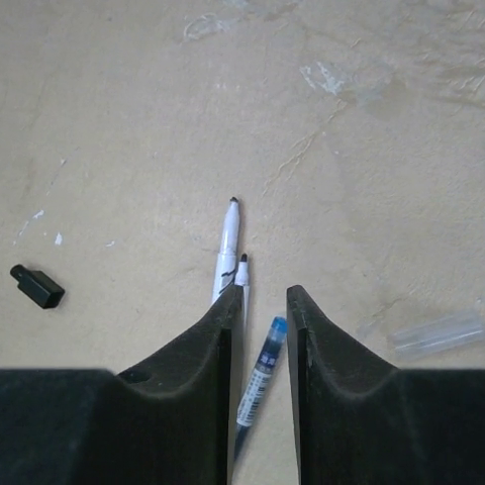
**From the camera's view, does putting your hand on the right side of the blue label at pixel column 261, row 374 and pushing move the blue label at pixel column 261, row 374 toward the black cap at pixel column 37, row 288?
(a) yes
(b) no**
(a) yes

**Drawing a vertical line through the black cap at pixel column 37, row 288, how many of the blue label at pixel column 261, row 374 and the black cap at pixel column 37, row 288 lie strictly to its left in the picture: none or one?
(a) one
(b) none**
(b) none

